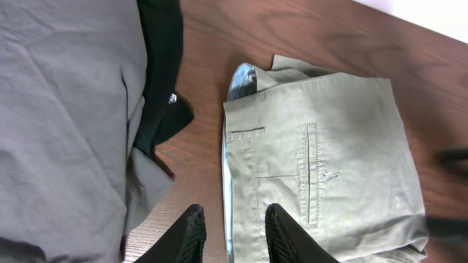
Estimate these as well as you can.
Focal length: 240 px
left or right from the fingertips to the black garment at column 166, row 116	Left
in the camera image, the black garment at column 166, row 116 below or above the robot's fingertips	Above
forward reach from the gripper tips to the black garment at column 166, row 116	212 mm
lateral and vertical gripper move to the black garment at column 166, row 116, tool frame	89 mm left, 44 mm down
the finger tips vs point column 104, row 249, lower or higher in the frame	Higher
